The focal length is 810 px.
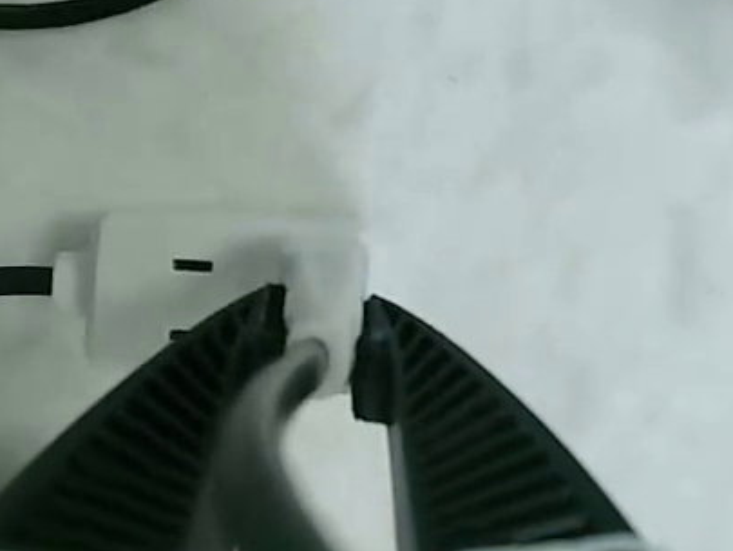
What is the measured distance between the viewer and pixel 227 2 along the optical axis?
147mm

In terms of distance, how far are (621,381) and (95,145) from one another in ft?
0.360

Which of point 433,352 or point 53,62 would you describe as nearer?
point 433,352

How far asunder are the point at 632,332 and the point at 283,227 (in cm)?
7.1

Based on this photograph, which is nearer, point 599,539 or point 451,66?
point 599,539

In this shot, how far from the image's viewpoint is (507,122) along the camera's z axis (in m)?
0.153

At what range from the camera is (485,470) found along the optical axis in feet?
0.316

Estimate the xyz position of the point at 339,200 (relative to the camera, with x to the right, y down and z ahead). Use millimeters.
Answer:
(-5, -14, 153)

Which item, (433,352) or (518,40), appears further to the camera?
(518,40)

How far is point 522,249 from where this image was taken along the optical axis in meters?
0.156

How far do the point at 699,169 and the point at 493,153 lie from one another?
0.133 ft

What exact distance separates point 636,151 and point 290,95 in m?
0.067

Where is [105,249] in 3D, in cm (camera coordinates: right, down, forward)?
(-4.7, -0.5, 14.8)

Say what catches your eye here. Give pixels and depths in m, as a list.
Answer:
- white block (183, 276): 0.149 m

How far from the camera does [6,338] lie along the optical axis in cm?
15.2

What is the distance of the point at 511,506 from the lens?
9.1 centimetres

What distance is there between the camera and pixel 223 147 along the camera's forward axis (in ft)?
0.492

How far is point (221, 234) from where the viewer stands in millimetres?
149
